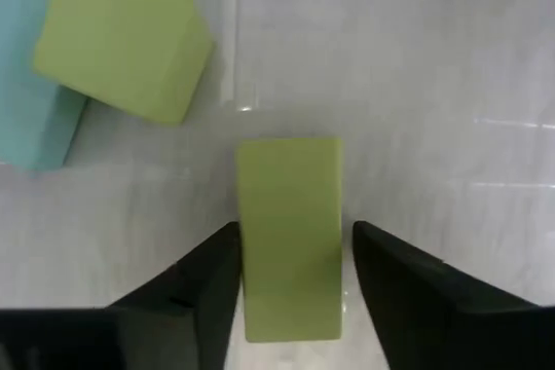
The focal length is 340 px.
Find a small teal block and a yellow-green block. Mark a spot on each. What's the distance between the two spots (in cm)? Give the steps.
Small teal block: at (13, 113), depth ~ 9.4 cm
Yellow-green block: at (290, 168), depth ~ 9.2 cm
Difference in the image plane ~ 8.0 cm
Depth difference = 9.4 - 9.2 = 0.2 cm
Straight-line distance = sqrt(difference in the image plane**2 + depth difference**2) = sqrt(8.0**2 + 0.2**2) = 8.0 cm
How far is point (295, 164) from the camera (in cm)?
9.2
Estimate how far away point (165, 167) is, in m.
0.110
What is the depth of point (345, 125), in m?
0.109
